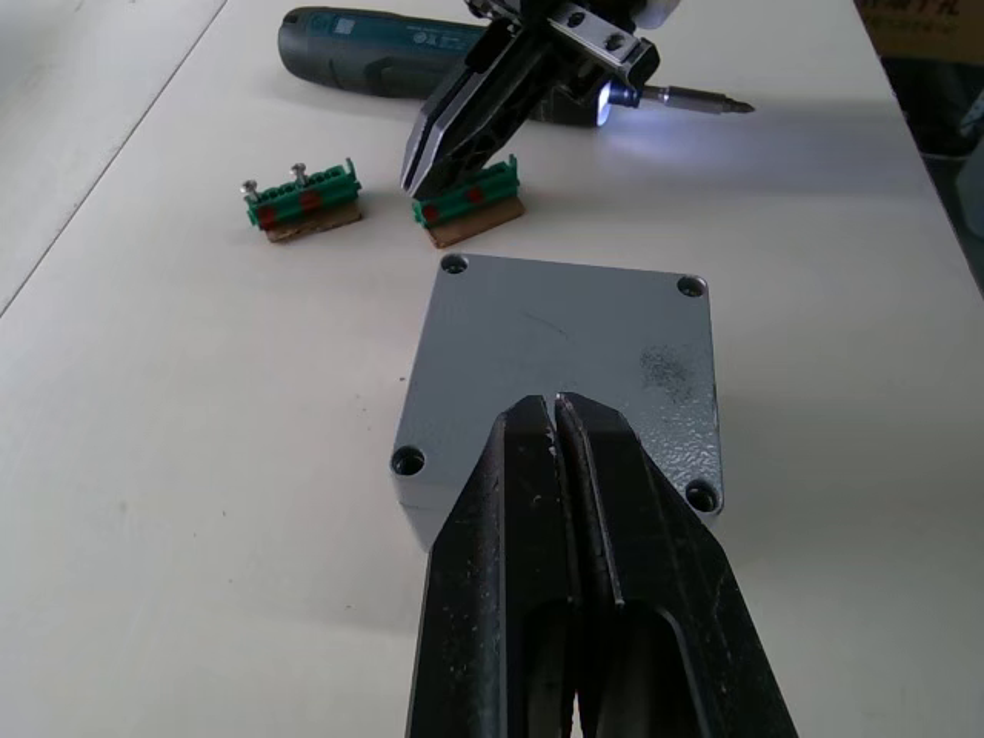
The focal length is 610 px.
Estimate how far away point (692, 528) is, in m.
0.066
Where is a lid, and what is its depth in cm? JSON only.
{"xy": [560, 360], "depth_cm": 15.6}
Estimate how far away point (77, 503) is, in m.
0.196
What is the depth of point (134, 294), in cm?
24.7
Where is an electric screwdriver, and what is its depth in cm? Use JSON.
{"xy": [394, 34], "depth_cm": 29.1}
